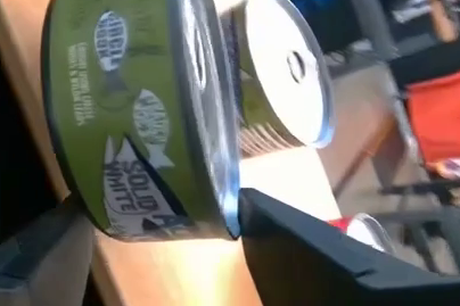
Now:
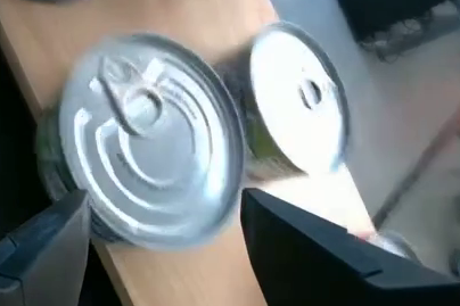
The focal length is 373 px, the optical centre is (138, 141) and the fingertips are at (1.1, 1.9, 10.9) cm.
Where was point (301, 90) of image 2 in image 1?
[288, 60]
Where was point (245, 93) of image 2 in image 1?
[238, 53]
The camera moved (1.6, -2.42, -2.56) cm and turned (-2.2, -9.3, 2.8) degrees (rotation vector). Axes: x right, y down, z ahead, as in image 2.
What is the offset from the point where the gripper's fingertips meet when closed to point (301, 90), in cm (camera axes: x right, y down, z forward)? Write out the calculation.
In image 1: (288, 60)
Lens distortion: small
Corrected for the turn = (288, 60) rotated by (2.2, 9.3, -2.8) degrees = (361, 28)
Shift in y = 28 - 90 = -62 px
Pixels from centre = 28 - 141 = -113 px
Depth = (focal length * move down - pixels from centre * move ahead) / shift = (373 * (-2.42) - (-113) * (-2.56)) / (-62) = (-902.66 - 289.28) / (-62) = -1191.94 / (-62) = 19.2 cm
Right of the camera = (x - centre x) * depth / focal length = (301 - 138) * 19.2 / 373 = 8.4 cm
Down from the camera = (y - centre y) * depth / focal length = (90 - 141) * 19.2 / 373 = -2.6 cm
Offset = (right, down, depth) - fingertips = (8.4, -2.6, 19.2) - (1.1, 1.9, 10.9) = (7.3, -4.5, 8.3) cm
Between the fingers? no
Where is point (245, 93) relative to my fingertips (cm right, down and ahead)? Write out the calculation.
In image 1: (238, 53)
Lens distortion: small
Corrected for the turn = (238, 53) rotated by (2.2, 9.3, -2.8) degrees = (303, 25)
Shift in y = 25 - 93 = -68 px
Pixels from centre = 25 - 141 = -116 px
Depth = (focal length * move down - pixels from centre * move ahead) / shift = (373 * (-2.42) - (-116) * (-2.56)) / (-68) = (-902.66 - 296.96) / (-68) = -1199.62 / (-68) = 17.6 cm
Right of the camera = (x - centre x) * depth / focal length = (245 - 138) * 17.6 / 373 = 5.0 cm
Down from the camera = (y - centre y) * depth / focal length = (93 - 141) * 17.6 / 373 = -2.3 cm
Offset = (right, down, depth) - fingertips = (5.0, -2.3, 17.6) - (1.1, 1.9, 10.9) = (3.9, -4.2, 6.7) cm
Between the fingers? no
